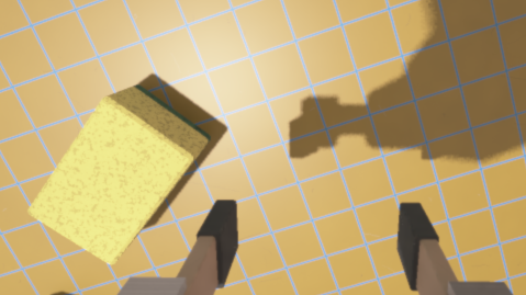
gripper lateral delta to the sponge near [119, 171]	109 mm to the left
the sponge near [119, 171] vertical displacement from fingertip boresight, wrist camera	8 mm up
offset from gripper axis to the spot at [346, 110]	17 mm to the right, 33 mm up
